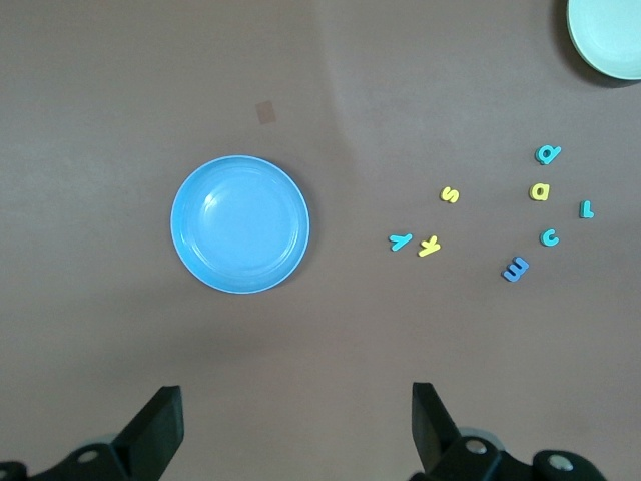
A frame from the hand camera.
Along the gripper's pointing direction, how far is the fingertip plane from the blue plate at 238,212? Use a full sentence.
Answer:
Moving straight along its axis, the tool tip reaches the level of the blue plate at 238,212 after 412 millimetres.
lateral/vertical alignment correction for the blue plate at 238,212
Use a full sentence.
Answer:
The end effector points straight at the blue plate at 238,212 after shifting 114 millimetres to the left and 73 millimetres up.
